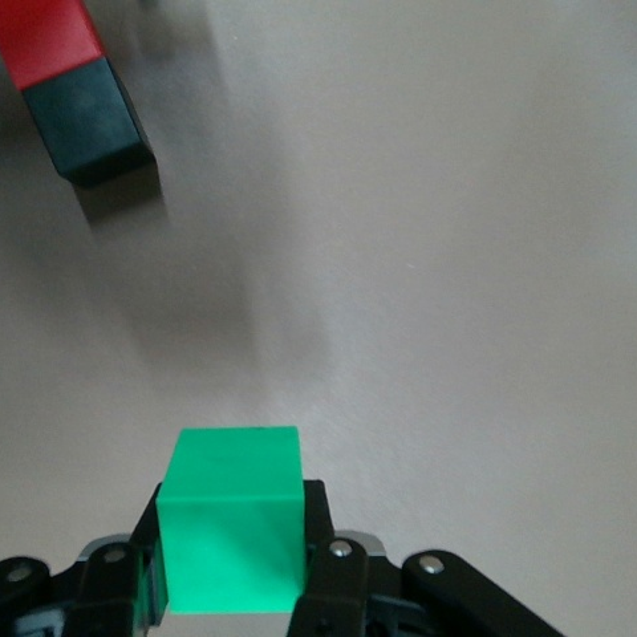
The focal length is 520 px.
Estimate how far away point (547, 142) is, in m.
0.241
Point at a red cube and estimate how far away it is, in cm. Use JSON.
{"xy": [43, 40], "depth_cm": 19.1}
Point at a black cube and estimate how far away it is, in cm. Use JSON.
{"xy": [93, 125], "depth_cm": 19.6}
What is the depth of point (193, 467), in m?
0.129
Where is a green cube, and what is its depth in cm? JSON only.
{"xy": [234, 516], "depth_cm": 11.8}
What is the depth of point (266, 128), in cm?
23.3
